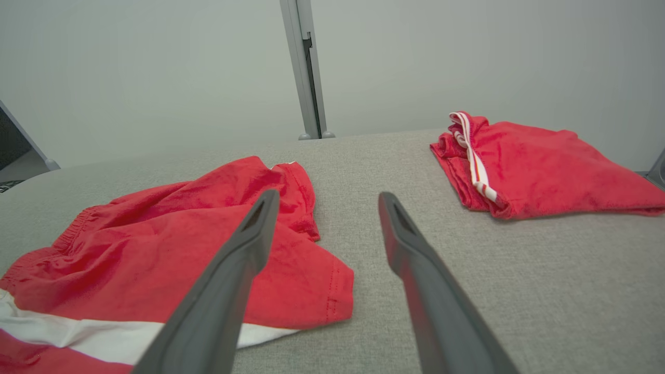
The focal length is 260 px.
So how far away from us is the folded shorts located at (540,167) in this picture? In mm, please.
Approximately 276 millimetres

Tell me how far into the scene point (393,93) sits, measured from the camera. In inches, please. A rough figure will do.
Approximately 26 inches

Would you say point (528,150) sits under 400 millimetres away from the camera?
Yes

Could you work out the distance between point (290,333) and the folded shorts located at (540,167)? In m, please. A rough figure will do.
Approximately 0.31 metres

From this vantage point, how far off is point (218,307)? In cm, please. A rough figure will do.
Approximately 6 centimetres

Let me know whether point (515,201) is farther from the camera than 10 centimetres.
Yes

